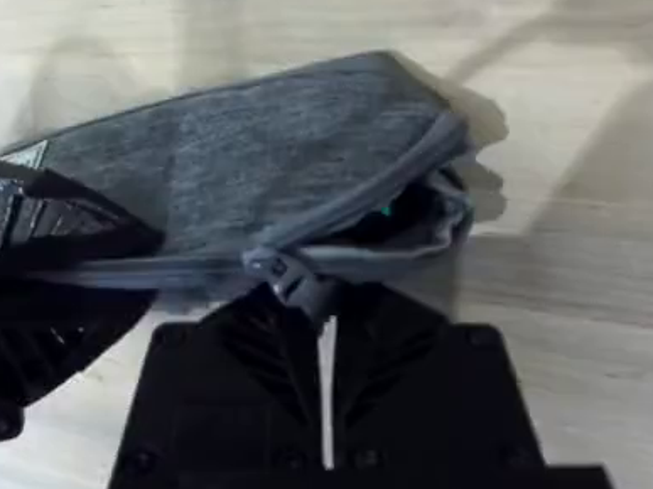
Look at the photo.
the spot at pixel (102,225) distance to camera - 18.9cm
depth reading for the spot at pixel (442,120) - 20.4cm
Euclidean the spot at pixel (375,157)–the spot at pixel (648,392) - 14.0cm
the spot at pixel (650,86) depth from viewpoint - 21.1cm
